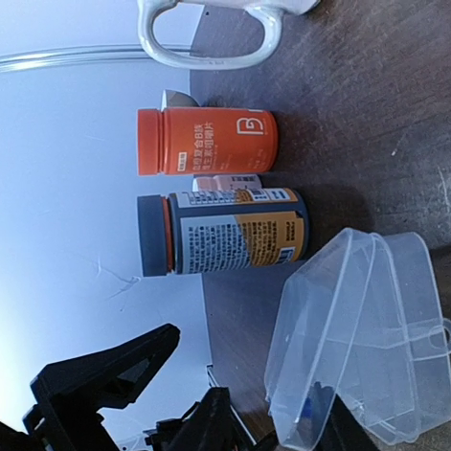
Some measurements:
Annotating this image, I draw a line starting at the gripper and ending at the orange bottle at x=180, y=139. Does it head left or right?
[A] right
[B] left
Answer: B
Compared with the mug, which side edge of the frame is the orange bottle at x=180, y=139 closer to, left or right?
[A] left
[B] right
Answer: A
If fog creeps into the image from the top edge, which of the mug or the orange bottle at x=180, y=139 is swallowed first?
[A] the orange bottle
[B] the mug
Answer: B
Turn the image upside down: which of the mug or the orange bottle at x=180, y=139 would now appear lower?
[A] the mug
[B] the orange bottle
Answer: A
